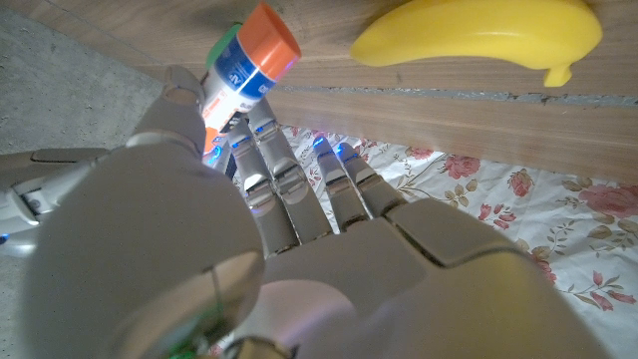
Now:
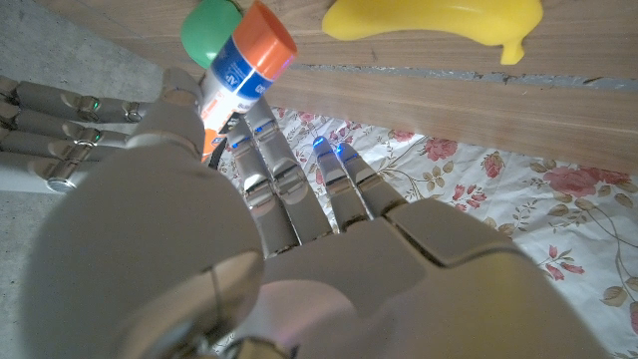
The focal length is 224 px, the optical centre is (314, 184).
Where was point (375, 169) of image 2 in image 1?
[393, 187]
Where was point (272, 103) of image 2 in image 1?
[286, 122]
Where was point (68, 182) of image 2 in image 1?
hidden
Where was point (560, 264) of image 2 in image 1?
[607, 293]
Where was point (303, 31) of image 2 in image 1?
[326, 56]
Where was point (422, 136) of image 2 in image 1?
[441, 153]
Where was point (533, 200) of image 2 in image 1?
[570, 221]
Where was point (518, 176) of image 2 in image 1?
[550, 194]
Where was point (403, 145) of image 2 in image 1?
[421, 162]
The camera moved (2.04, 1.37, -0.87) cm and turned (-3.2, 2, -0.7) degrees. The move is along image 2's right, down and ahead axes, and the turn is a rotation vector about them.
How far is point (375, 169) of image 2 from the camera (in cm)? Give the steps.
Match in image 1: (393, 187)
Lens distortion: small
With the camera's turn undone = (393, 187) rotated by (3.2, -2, 0.7) degrees = (384, 175)
Disparity in x = 384 − 375 = 9 px, too small to triangulate
Estimated depth ≈ 56.1 cm
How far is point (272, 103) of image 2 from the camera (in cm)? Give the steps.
Match in image 1: (286, 122)
Lens distortion: small
With the camera's turn undone = (286, 122) rotated by (3.2, -2, 0.7) degrees = (278, 108)
Disparity in x = 278 − 272 = 6 px, too small to triangulate
Estimated depth ≈ 69.3 cm
